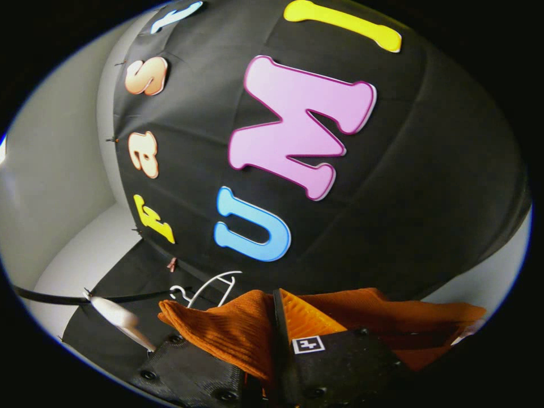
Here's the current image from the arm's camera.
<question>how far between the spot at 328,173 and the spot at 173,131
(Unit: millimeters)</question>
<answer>489 millimeters</answer>
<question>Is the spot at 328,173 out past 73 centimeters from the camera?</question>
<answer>no</answer>
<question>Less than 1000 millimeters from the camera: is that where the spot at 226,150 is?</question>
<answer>yes</answer>
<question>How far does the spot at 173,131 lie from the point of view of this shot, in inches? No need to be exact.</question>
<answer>19 inches</answer>
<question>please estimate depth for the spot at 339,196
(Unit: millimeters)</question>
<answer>416 millimeters</answer>
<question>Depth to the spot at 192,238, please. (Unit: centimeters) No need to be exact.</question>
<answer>77 centimeters</answer>
